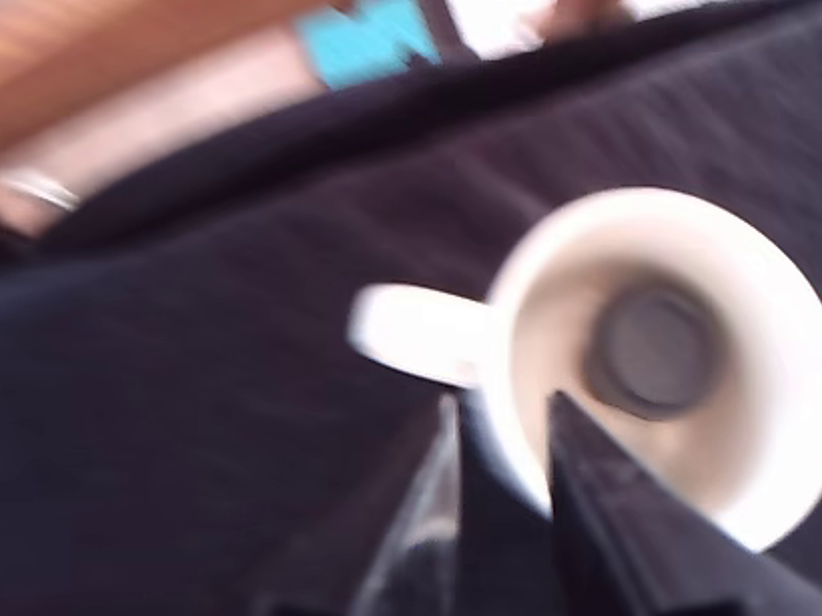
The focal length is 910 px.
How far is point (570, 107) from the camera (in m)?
0.305
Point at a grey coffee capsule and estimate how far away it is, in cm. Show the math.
Position in the image: (654, 348)
Edge pixels: (631, 411), (682, 285)
Apparent span = sqrt((682 - 631)^2 + (411 - 285)^2) = 136 px
Real span: about 3.5 cm
Distance from the camera = focal length * real span / apparent span = 910 * 3.5 / 136 = 23.4 cm
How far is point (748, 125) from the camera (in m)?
0.311
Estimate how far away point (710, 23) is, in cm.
33.5
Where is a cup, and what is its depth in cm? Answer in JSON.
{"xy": [810, 404], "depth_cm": 21.0}
